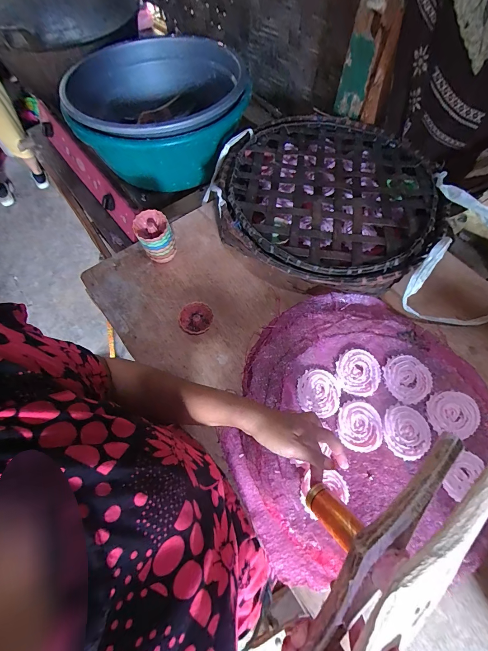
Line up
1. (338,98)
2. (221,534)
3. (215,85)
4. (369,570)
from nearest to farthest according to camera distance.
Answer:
(369,570), (221,534), (338,98), (215,85)

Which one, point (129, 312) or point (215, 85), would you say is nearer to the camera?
point (129, 312)

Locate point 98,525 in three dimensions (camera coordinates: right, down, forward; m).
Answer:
(-0.101, 0.139, 0.202)

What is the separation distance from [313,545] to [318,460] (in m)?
0.152

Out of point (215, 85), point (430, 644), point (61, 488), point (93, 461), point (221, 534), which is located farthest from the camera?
point (215, 85)

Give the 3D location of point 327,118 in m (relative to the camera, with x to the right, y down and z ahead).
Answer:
(0.197, -0.487, 0.687)

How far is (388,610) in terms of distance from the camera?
239mm

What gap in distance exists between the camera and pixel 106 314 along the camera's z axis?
56.2 centimetres

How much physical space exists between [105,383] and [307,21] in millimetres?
991

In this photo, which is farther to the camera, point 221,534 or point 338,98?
point 338,98

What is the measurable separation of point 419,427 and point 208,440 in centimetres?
33.7

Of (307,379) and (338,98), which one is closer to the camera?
(307,379)

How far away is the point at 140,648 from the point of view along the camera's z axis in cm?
18.4

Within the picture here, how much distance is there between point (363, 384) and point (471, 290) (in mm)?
324

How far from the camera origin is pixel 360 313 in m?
0.546

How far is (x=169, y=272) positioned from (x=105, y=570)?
0.491 metres

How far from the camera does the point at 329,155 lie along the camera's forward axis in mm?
650

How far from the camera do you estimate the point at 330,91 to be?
0.877 m

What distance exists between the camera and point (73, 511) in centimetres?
19.5

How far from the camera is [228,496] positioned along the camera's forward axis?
40.4cm

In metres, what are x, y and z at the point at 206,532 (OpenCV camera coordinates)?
(-0.035, 0.193, 0.272)

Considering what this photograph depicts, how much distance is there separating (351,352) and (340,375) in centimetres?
4.6

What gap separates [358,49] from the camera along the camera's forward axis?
0.613m
